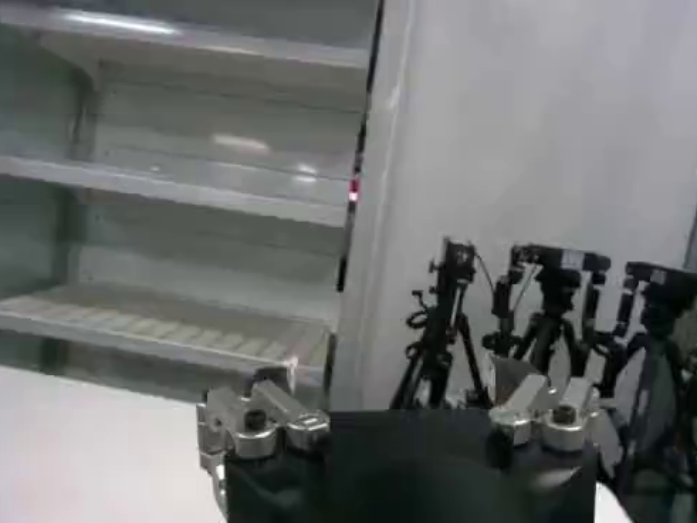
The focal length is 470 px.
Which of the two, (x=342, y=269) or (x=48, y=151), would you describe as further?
(x=48, y=151)

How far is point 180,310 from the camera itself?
54.70 inches

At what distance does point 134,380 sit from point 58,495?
1.098m

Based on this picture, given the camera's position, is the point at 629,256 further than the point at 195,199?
Yes

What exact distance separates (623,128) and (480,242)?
585 mm

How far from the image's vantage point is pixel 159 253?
150.7 cm

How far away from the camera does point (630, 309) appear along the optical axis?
125.3 centimetres

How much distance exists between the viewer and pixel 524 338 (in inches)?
44.50

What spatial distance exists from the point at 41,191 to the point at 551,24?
1609mm

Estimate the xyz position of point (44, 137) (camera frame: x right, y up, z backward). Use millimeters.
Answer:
(-847, 346, -1376)

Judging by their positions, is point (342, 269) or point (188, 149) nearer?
point (342, 269)

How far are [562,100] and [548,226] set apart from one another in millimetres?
406

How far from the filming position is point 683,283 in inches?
40.15

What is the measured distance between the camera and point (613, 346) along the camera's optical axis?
1.237 m

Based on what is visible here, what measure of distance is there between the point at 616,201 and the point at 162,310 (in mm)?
1451

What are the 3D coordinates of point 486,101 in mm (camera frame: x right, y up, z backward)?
(444, 513, -1491)

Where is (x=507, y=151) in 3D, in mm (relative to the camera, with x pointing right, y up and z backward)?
(518, 357, -1500)

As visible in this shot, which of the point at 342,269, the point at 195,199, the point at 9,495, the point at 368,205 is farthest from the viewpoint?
the point at 368,205

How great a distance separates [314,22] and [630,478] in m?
1.496

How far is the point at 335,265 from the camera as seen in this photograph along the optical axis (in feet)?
4.667

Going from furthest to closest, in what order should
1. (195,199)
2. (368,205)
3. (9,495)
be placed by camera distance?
(368,205) → (195,199) → (9,495)

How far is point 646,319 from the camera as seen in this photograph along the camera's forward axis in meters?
1.125

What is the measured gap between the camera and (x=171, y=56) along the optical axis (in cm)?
122.8
